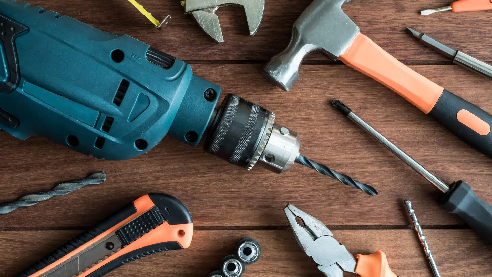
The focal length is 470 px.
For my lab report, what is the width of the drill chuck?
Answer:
Approx. 4.2 centimeters
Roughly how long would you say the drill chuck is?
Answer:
Approx. 6.2 centimeters
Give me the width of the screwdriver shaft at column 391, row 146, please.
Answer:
Approx. 0.5 centimeters
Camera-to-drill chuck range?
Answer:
Approx. 31.7 centimeters
